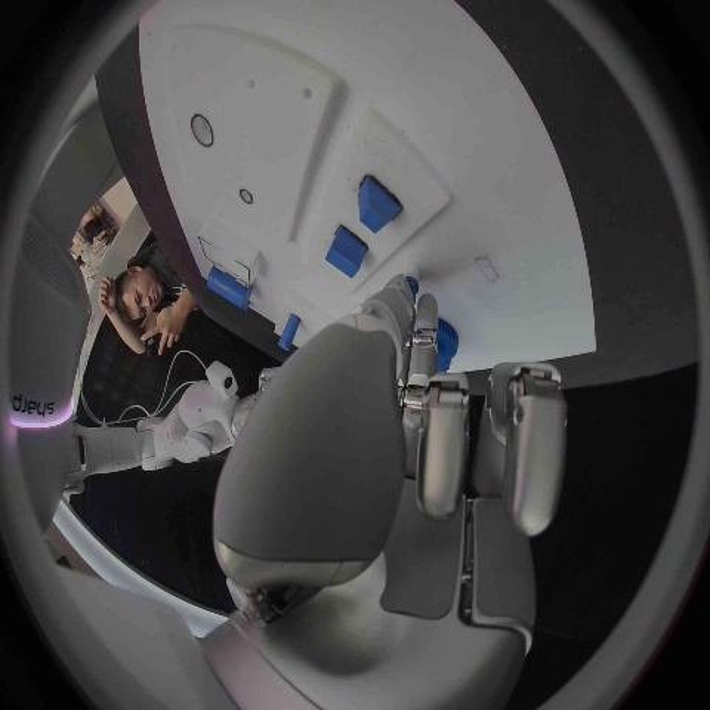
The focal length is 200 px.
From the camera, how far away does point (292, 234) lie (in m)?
0.144

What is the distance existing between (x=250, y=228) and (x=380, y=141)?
0.138 m

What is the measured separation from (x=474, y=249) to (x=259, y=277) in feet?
0.762

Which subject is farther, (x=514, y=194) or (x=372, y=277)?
(x=372, y=277)

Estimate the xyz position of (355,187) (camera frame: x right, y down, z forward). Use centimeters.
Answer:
(0.0, -7.2, 9.2)

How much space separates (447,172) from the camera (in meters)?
0.075

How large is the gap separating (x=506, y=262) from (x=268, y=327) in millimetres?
427

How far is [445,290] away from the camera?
139 millimetres

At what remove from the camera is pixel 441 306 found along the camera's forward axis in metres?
0.155

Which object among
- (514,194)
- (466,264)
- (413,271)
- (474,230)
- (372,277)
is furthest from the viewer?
(372,277)

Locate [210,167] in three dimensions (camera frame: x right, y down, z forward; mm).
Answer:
(-111, -113, 100)

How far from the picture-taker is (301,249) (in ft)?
0.524

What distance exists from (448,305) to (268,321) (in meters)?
0.335

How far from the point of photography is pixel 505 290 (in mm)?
112

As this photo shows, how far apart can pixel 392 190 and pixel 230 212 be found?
148 mm

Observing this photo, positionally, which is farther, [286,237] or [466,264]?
[286,237]

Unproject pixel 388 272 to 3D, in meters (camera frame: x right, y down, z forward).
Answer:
(0.025, -0.051, 0.149)

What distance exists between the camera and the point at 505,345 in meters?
0.155

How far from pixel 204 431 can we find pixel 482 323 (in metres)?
0.400

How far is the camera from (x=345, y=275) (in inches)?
6.28

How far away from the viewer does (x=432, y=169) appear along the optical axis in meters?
0.076

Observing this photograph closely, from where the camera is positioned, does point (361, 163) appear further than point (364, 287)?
No

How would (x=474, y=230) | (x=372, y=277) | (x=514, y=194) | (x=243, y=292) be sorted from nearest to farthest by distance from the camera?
(x=514, y=194)
(x=474, y=230)
(x=372, y=277)
(x=243, y=292)
